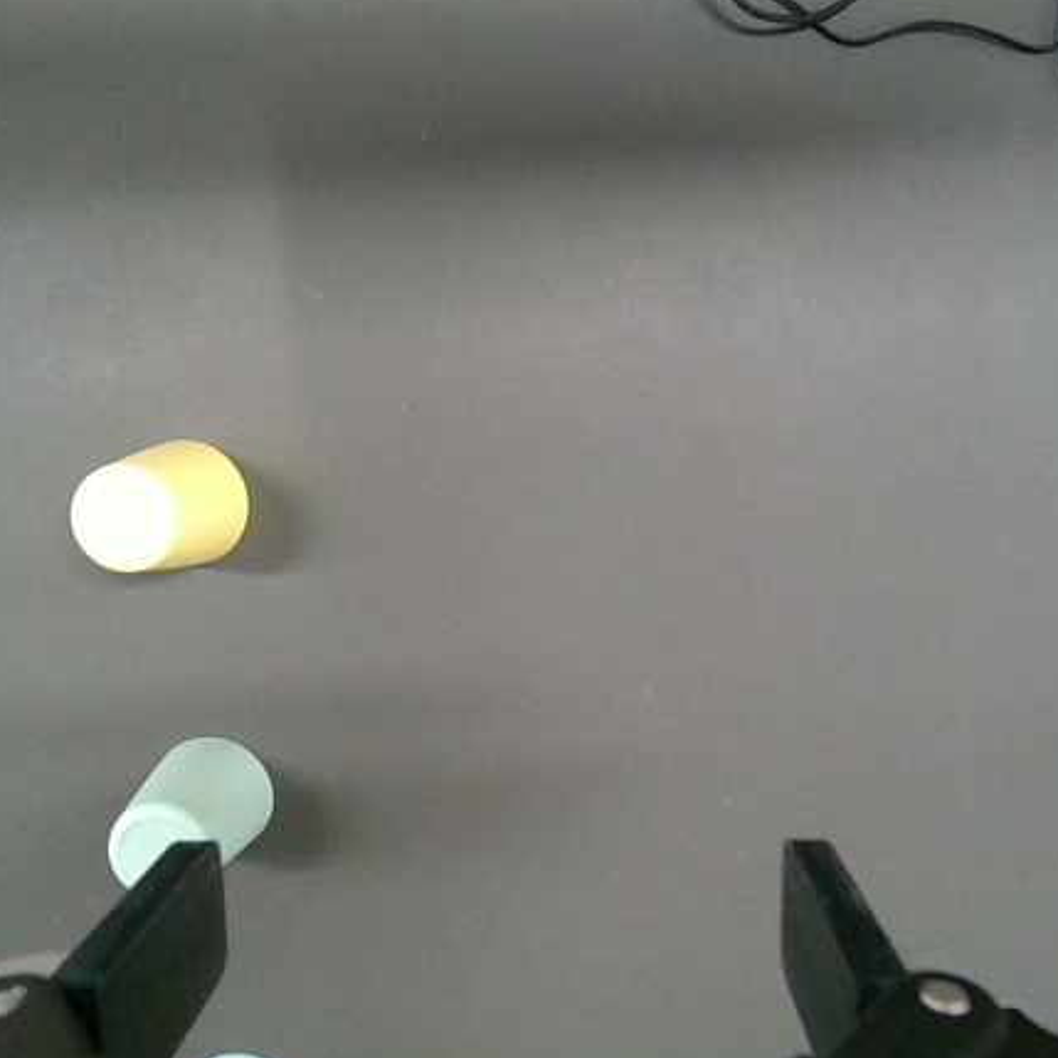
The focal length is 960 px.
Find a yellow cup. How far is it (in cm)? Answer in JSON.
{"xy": [164, 509], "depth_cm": 49.0}
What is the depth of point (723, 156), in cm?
55.1
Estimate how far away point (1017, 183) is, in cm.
55.4
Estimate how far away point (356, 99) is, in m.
0.545
